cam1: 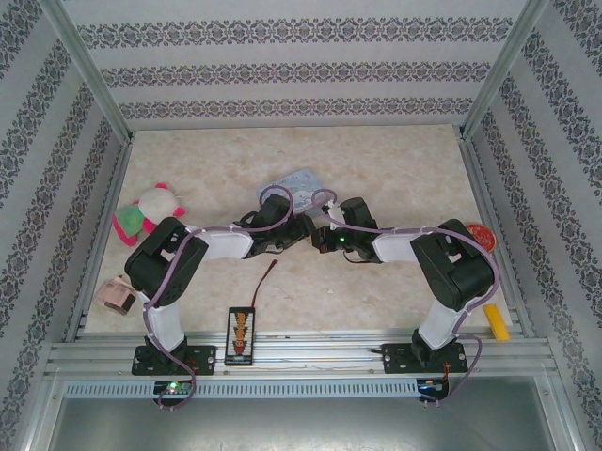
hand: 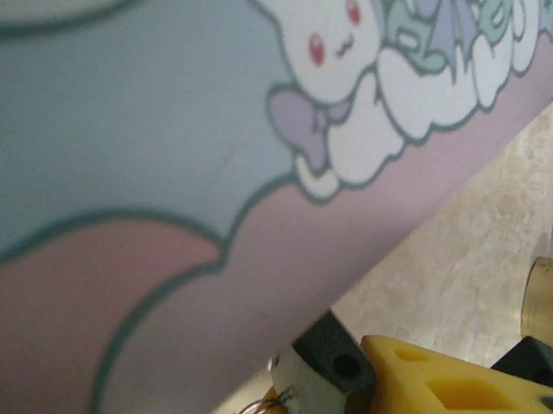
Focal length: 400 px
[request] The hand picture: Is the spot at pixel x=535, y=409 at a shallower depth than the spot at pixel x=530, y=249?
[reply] yes
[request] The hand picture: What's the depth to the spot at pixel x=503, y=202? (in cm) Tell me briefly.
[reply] Around 33.7 centimeters.
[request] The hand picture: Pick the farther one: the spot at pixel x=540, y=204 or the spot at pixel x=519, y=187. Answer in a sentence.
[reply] My answer is the spot at pixel x=540, y=204.
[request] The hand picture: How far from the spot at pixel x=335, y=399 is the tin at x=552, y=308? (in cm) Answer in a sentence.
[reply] I'd say 43.2 centimeters.
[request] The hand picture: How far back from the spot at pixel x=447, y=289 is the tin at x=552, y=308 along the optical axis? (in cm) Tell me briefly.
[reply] Approximately 14.5 centimeters.
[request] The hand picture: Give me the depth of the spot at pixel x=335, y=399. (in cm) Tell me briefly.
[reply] Depth: 7.7 centimeters.
